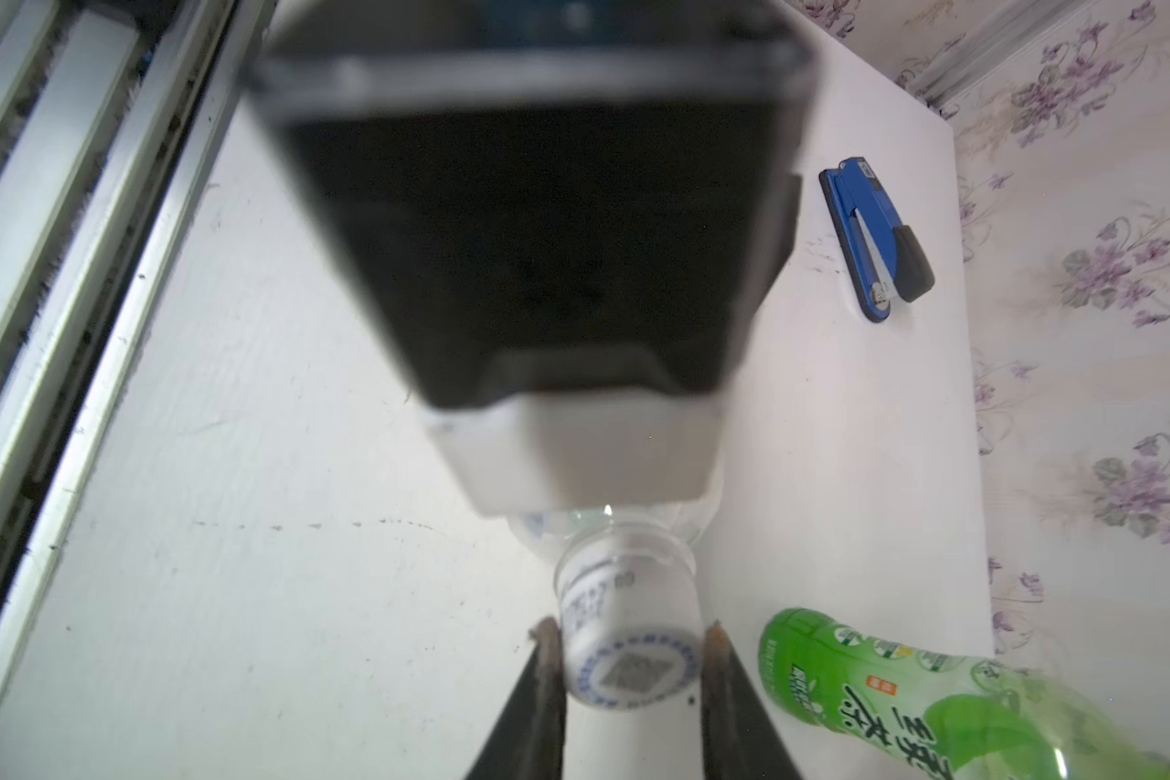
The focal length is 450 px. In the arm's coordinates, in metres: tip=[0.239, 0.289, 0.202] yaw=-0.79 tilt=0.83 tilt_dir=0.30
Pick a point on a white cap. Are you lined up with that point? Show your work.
White cap: pixel (631, 619)
Spot straight below the gripper: (632, 651)
Offset right in the picture ~ -0.004 m
Offset up in the picture ~ 0.008 m
Picture right, in the arm's axes = (cos(yaw), sin(yaw)) = (cos(-0.79), sin(-0.79)) = (0.704, -0.710)
Picture up, in the arm's axes = (-sin(yaw), cos(yaw)) = (0.710, 0.704)
Move = offset right * picture right + offset up * picture up = -0.004 * (0.704, -0.710) + 0.008 * (0.710, 0.704) = (0.003, 0.008) m
New position = tip + move = (0.239, 0.289) + (0.003, 0.008) = (0.242, 0.297) m
Length of the move = sqrt(0.003**2 + 0.008**2) = 0.009 m
Lined up (within 0.02 m)? 0.009 < 0.02, so yes
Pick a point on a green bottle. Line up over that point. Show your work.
Green bottle: pixel (994, 729)
Spot straight below the gripper: (632, 651)
Offset right in the picture ~ 0.205 m
Offset up in the picture ~ -0.058 m
Picture right, in the arm's axes = (cos(yaw), sin(yaw)) = (cos(-0.79), sin(-0.79)) = (0.704, -0.710)
Picture up, in the arm's axes = (-sin(yaw), cos(yaw)) = (0.710, 0.704)
Move = offset right * picture right + offset up * picture up = 0.205 * (0.704, -0.710) + (-0.058) * (0.710, 0.704) = (0.103, -0.186) m
New position = tip + move = (0.239, 0.289) + (0.103, -0.186) = (0.342, 0.103) m
Length of the move = sqrt(0.103**2 + (-0.186)**2) = 0.213 m
Already lined up (within 0.02 m)? 0.213 >= 0.02, so no
